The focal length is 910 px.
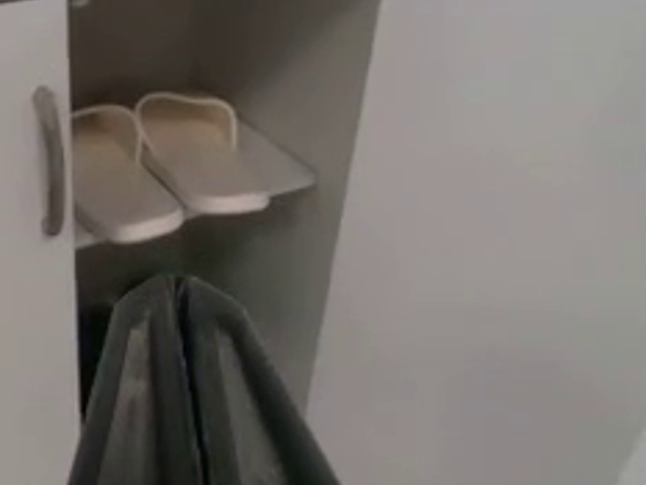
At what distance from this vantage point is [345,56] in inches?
25.92

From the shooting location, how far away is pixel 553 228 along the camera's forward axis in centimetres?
63.3

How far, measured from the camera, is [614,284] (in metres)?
0.64

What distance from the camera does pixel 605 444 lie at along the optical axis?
0.69 metres

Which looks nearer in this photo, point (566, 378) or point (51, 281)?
point (51, 281)

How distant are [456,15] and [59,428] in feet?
1.18

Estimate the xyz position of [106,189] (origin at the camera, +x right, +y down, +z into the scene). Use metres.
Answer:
(-0.152, -0.038, 0.643)

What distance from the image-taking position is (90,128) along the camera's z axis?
0.68 metres

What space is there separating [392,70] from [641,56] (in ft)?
0.45

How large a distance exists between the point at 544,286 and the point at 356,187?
139 millimetres

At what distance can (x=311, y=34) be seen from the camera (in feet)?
2.25

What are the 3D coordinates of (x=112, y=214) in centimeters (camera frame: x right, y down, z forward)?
(-14.3, -2.0, 61.9)

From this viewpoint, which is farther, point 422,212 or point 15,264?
point 422,212

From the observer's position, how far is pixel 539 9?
1.885 ft

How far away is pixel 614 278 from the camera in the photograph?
0.63 metres

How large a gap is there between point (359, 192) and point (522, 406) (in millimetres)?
194

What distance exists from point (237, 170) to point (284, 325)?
166mm

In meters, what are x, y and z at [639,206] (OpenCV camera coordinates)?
(0.179, -0.018, 0.607)

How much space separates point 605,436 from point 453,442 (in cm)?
10.8

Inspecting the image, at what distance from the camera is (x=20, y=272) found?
20.35 inches
